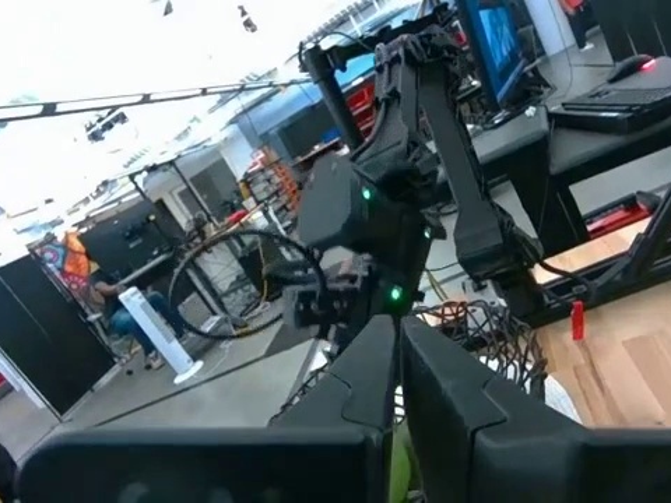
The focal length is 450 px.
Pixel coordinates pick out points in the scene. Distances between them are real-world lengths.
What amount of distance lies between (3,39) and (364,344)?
13.388 ft

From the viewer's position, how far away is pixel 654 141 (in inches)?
31.91

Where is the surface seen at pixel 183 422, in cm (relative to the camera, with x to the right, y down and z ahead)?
(-102.8, 116.4, 310.1)

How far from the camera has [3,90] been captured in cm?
322.2

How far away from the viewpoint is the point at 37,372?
179.71 inches

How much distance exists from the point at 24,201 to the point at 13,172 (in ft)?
0.978

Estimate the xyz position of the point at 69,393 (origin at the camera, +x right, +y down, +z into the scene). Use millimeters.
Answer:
(-2720, 1453, 4708)

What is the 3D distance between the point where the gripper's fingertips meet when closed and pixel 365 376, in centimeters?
3.8

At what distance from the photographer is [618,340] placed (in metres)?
0.487

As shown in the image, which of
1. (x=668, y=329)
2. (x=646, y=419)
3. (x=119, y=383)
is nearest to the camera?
(x=646, y=419)

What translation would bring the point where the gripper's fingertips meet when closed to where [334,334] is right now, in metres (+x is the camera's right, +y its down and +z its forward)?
(-0.015, 0.053, 0.288)

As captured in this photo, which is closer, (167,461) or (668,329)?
(167,461)

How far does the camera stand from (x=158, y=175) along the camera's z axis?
4866mm

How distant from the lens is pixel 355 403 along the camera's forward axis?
6.4 centimetres

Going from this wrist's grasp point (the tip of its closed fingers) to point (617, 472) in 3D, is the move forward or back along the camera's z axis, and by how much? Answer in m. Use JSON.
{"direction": "back", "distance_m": 0.074}

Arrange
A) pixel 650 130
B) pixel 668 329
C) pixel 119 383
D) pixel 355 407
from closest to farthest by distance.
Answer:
pixel 355 407, pixel 668 329, pixel 650 130, pixel 119 383

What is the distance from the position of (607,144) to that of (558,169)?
0.323 feet

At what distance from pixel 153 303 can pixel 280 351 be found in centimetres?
151.4

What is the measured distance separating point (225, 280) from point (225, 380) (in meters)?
1.396

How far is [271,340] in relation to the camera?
3.549 m

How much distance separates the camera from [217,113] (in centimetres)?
504.0

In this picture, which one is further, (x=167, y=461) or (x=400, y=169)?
(x=400, y=169)

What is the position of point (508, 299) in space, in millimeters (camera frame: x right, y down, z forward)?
(234, 65, 601)

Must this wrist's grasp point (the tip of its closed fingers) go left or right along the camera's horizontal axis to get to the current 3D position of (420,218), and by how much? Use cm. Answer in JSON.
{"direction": "right", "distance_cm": 5.8}

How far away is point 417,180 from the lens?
0.393 meters

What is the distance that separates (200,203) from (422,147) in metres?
4.864

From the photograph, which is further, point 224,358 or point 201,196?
point 201,196
